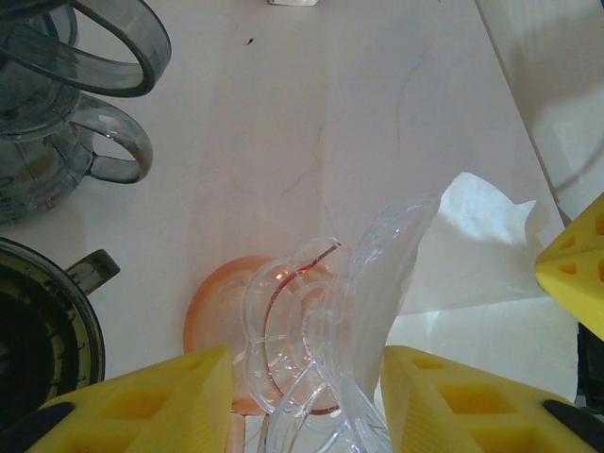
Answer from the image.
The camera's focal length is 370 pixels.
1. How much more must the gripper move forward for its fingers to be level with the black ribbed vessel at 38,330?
5.4 centimetres.
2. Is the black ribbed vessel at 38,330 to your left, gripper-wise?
Yes.
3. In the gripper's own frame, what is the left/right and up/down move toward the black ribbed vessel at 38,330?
11.7 centimetres to the left and 3.9 centimetres down.
